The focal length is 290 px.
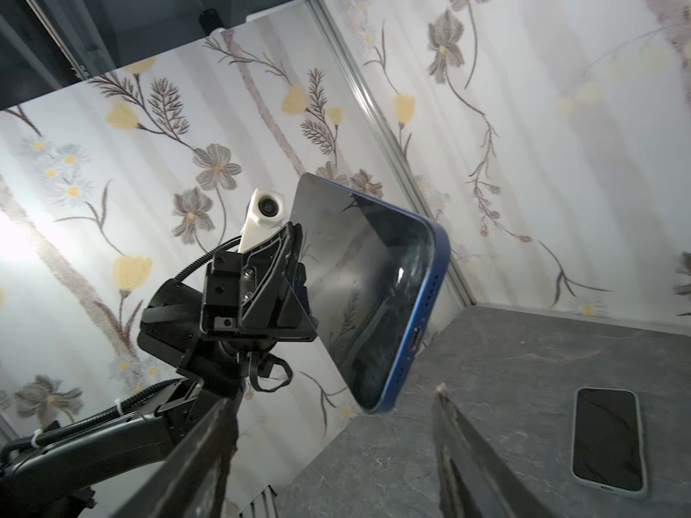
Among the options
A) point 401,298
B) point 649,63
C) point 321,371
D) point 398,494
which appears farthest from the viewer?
point 321,371

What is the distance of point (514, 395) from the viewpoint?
579 millimetres

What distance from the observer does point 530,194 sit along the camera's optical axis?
63.9cm

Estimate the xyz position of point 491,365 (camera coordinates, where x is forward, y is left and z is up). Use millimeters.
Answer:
(671, -318, -218)

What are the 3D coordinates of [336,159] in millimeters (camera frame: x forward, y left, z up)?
(805, 27, 259)

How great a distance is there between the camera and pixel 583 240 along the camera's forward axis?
23.94 inches

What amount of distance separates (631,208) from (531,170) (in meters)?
0.17

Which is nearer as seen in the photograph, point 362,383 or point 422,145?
point 362,383

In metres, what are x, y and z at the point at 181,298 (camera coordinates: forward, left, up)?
(0.288, 0.166, -0.037)

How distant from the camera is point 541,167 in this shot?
23.38 inches

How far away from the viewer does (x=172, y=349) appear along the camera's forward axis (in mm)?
289

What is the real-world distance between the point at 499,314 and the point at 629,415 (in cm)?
36.6

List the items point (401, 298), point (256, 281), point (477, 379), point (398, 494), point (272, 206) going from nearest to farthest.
point (401, 298) < point (256, 281) < point (272, 206) < point (398, 494) < point (477, 379)

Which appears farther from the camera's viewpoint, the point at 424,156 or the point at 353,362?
the point at 424,156

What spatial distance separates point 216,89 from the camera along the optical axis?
2.235ft

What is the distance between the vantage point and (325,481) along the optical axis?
25.16 inches

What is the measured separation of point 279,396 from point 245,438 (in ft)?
0.37

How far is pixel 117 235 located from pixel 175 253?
116mm

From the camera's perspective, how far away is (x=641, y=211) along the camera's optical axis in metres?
0.51

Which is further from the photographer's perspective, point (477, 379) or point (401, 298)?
point (477, 379)

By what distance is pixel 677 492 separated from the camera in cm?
36.4

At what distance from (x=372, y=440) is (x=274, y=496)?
0.843 ft

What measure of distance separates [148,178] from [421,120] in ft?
2.17
